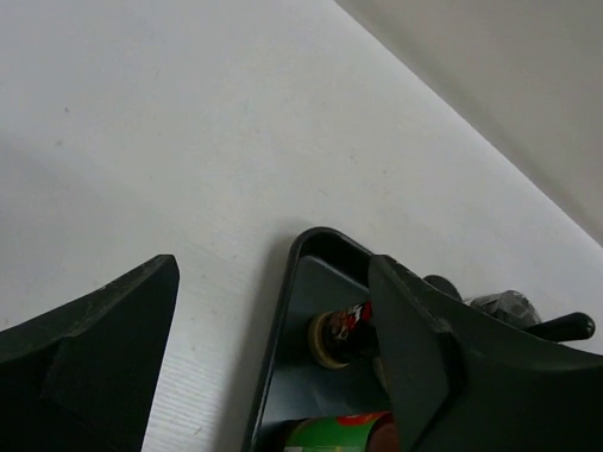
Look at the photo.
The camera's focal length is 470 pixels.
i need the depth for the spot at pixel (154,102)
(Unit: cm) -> Measured from the camera, the spot at pixel (154,102) is 32.2 centimetres away.
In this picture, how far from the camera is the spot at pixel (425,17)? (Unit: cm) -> The estimated depth of the spot at pixel (425,17) from the camera is 57.4 centimetres.
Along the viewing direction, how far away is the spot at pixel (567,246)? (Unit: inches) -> The spot at pixel (567,246) has a depth from the camera of 27.9 inches.
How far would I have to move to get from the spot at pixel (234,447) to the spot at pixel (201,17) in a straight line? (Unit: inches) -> A straight line from the spot at pixel (234,447) to the spot at pixel (201,17) would be 13.0 inches long.
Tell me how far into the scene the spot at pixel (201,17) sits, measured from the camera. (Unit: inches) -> From the lens, the spot at pixel (201,17) is about 15.2 inches away.
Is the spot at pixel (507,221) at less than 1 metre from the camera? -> Yep
